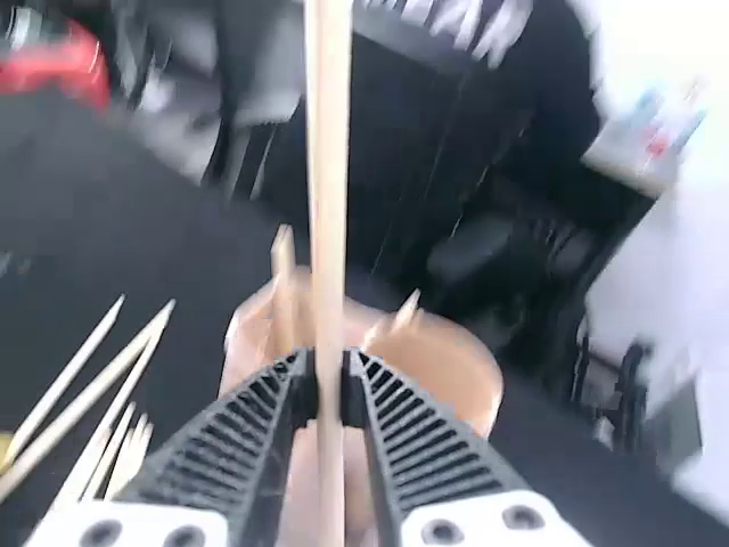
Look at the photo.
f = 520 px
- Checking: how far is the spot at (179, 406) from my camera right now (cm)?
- 39.4 centimeters.
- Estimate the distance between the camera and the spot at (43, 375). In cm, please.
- 38.3 centimeters.
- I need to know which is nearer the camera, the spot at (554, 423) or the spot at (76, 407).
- The spot at (76, 407).
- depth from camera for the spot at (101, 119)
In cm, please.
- 66.4 centimeters.
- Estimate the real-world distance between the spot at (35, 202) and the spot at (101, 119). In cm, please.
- 19.2 centimeters.
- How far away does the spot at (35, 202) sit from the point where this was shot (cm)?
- 51.7 centimeters.
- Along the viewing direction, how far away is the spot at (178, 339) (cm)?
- 44.2 centimeters.
